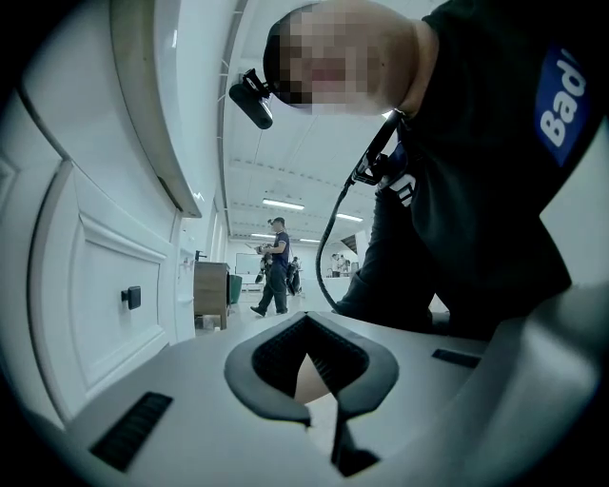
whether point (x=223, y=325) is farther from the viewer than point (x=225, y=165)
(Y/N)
N
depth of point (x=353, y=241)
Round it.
5.5 m
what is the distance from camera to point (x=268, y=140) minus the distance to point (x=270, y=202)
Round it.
-1.4 m
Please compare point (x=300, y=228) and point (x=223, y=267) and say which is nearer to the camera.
point (x=223, y=267)
